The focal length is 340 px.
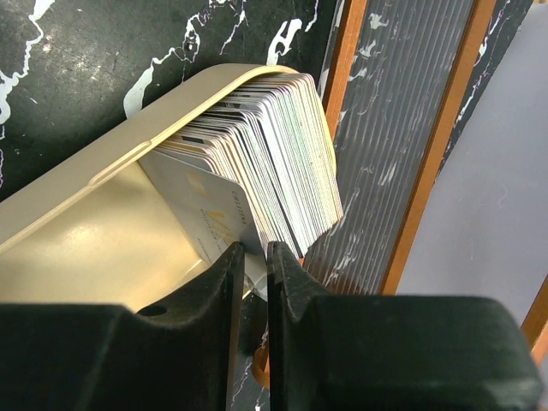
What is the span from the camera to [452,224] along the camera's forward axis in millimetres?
419

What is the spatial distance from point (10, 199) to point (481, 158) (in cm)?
45.5

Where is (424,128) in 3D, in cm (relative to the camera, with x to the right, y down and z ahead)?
(14.4, -7.8, 32.3)

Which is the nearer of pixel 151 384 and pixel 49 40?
pixel 151 384

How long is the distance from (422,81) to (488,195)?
0.19 m

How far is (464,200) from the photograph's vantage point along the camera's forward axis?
41.3 cm

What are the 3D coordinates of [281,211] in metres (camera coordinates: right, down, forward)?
(0.003, 0.001, 0.150)

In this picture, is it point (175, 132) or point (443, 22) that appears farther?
point (443, 22)

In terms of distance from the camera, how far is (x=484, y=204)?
1.317ft

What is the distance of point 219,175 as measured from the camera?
0.12m

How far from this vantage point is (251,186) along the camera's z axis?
0.439 ft

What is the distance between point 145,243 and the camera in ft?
0.57

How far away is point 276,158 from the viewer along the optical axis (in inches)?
5.46

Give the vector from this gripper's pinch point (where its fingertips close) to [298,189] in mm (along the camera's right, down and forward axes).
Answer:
(19, -25, 4)

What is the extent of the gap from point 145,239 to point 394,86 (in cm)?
22.7

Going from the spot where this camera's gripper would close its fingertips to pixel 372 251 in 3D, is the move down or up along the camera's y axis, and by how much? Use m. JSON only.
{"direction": "down", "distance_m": 0.027}

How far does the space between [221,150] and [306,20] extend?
0.405ft

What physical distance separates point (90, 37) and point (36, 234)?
0.08 m

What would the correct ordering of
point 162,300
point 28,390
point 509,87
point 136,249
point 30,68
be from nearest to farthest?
1. point 28,390
2. point 162,300
3. point 30,68
4. point 136,249
5. point 509,87

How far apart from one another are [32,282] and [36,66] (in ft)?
0.29

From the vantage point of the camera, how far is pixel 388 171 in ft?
1.03

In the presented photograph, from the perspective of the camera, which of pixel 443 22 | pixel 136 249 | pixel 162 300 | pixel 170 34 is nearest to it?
pixel 162 300

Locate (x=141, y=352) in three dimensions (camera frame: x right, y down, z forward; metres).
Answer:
(-0.015, 0.016, 0.038)

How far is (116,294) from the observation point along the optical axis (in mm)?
173

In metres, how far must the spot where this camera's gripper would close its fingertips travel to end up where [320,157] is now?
0.05

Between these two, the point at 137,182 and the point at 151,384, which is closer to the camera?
the point at 151,384

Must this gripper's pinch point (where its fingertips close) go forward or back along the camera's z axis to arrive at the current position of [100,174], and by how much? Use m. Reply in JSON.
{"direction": "back", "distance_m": 0.036}
